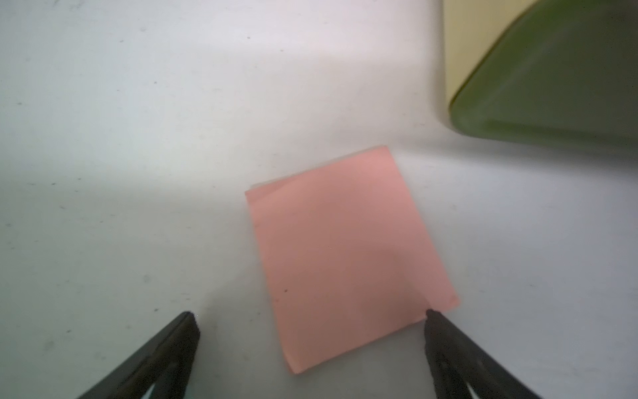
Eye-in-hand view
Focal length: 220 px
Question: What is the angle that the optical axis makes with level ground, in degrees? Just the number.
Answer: 75

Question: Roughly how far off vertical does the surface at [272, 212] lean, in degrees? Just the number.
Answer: 88

